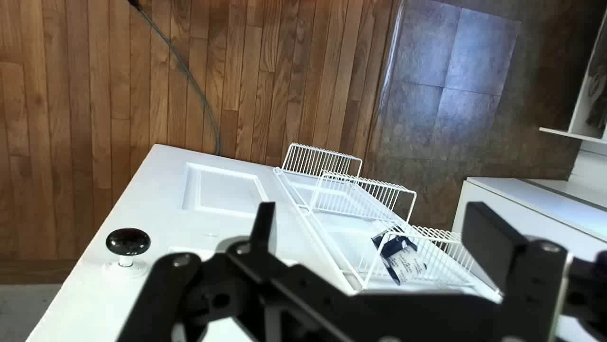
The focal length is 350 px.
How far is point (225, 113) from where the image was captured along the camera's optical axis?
1.23 metres

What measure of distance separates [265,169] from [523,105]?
116.4cm

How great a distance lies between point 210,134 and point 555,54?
4.775ft

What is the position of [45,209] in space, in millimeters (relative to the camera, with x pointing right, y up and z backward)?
(-890, -123, -1190)

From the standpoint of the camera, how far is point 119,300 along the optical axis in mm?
413

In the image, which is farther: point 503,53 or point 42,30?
point 503,53

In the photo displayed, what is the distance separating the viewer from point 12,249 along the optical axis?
1.20 meters

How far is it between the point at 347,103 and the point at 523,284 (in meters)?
1.27

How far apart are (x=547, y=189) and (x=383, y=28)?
96.0 cm

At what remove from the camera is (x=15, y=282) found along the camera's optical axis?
1238mm

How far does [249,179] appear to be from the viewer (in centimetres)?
101.1

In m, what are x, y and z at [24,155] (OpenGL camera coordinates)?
(-0.909, 0.060, -1.124)

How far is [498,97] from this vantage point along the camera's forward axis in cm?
146.4

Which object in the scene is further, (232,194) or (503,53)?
(503,53)

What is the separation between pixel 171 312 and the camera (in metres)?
0.09

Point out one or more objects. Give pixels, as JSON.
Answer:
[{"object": "rack", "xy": [441, 238]}]

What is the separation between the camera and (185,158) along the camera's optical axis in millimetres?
1091

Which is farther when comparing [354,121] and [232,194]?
[354,121]
